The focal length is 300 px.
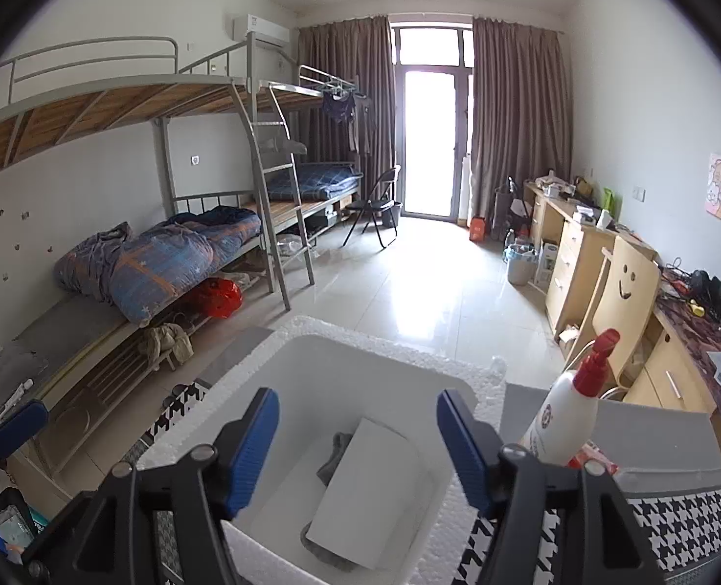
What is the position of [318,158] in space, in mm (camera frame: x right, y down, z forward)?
(-545, -1767, 3638)

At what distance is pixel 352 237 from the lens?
3.123 meters

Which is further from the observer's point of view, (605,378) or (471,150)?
(471,150)

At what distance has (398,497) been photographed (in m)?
0.196

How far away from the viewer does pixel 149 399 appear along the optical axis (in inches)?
46.96

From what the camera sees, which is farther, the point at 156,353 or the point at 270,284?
the point at 270,284

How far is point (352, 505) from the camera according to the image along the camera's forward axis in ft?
0.621

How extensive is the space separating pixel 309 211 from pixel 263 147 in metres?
0.840

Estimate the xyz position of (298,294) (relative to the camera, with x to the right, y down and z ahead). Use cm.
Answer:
(-44.8, 1.2, 213.1)

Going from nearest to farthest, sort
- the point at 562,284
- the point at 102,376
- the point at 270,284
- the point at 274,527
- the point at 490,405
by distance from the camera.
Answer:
1. the point at 490,405
2. the point at 274,527
3. the point at 102,376
4. the point at 562,284
5. the point at 270,284

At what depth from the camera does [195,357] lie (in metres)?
1.481

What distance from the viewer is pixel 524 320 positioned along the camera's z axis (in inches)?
72.51

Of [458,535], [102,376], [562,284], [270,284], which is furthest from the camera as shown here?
[270,284]

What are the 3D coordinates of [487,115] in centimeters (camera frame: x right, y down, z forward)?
(143.7, -204.7, 275.3)

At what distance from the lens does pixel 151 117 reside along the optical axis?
1571 mm

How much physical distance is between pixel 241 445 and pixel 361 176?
3.628 meters

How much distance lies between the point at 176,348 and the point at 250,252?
109.3cm

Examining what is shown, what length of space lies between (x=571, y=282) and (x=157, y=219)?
116.69 inches

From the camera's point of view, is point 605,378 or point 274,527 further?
point 274,527

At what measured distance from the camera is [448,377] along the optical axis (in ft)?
0.609

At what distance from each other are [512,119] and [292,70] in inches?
111.02

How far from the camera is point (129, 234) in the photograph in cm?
150.0

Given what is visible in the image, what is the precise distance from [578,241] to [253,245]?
1.954 m
